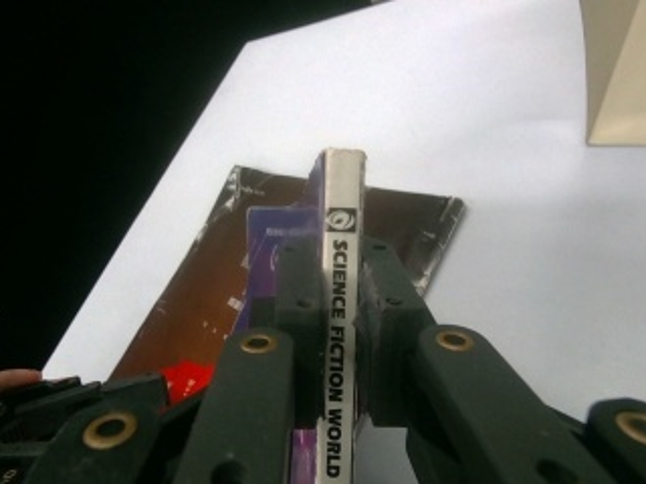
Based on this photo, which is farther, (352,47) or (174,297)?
(352,47)

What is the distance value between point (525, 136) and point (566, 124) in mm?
19

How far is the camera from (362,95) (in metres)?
0.349

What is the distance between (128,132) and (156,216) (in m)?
0.934

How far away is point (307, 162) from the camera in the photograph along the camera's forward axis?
342 millimetres

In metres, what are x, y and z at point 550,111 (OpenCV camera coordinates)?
(0.122, -0.070, 0.245)

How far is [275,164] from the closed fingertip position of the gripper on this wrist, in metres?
0.267

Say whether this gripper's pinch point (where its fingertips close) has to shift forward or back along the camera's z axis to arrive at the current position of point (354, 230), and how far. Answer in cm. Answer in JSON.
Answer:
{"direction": "back", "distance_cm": 2.4}

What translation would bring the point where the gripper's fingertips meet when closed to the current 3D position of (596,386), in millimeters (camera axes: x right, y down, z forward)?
(101, 47, 57)

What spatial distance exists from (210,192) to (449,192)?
9.05 inches

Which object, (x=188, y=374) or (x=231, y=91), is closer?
(x=188, y=374)

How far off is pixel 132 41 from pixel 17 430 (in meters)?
1.254

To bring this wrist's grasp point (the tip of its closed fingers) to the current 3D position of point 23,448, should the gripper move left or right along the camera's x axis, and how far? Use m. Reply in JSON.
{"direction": "left", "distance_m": 0.147}

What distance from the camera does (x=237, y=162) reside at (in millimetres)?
403

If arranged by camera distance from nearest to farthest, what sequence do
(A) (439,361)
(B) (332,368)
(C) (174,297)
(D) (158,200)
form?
1. (A) (439,361)
2. (B) (332,368)
3. (C) (174,297)
4. (D) (158,200)

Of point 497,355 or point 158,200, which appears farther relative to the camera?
point 158,200

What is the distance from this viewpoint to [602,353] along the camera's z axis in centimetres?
17.5

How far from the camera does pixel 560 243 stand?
205mm

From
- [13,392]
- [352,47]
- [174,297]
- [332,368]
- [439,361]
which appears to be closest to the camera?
[439,361]

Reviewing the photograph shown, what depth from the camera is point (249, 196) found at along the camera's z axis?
354 millimetres

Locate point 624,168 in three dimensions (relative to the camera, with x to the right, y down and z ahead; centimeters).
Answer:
(13.6, -3.3, 20.7)

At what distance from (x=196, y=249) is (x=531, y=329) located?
25.6 cm

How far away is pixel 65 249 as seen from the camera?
111.2cm

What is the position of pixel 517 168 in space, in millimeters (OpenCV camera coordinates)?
(101, -39, 237)

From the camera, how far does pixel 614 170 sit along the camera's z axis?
20.9 cm

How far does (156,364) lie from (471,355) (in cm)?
29.1

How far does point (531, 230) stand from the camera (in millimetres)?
215
